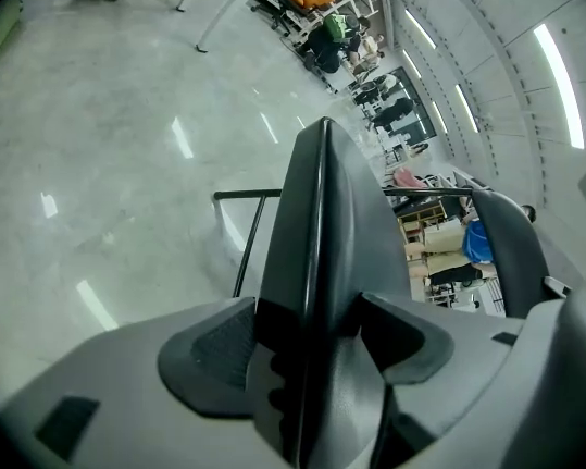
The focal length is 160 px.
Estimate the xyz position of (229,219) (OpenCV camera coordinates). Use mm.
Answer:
(-195, -45, 495)

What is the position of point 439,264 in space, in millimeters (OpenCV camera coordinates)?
(1460, 348, 1292)

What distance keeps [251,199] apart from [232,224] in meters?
0.126

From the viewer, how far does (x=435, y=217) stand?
5.382 feet

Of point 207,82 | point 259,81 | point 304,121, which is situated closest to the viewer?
point 207,82

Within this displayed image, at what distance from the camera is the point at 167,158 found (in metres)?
0.376

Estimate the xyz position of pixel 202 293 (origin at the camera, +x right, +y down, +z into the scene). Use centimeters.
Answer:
(-23.0, 15.2, 39.2)

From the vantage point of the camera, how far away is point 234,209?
1.682 ft

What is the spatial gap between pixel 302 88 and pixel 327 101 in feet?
2.181

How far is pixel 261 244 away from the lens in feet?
1.844

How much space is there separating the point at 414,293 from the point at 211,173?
2823mm

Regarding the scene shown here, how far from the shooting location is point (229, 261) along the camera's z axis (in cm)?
46.7

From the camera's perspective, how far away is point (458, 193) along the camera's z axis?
0.290 metres

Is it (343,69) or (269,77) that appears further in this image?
(343,69)

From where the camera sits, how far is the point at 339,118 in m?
1.823

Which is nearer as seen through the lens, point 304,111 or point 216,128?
point 216,128

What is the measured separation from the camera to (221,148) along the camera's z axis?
1.688 ft

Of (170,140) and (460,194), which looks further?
(170,140)

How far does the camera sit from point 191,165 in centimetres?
42.8

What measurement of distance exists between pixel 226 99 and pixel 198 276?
0.706 metres

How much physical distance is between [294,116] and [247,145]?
569 mm

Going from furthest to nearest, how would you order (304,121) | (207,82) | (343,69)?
(343,69) > (304,121) > (207,82)

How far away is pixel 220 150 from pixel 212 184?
141 mm
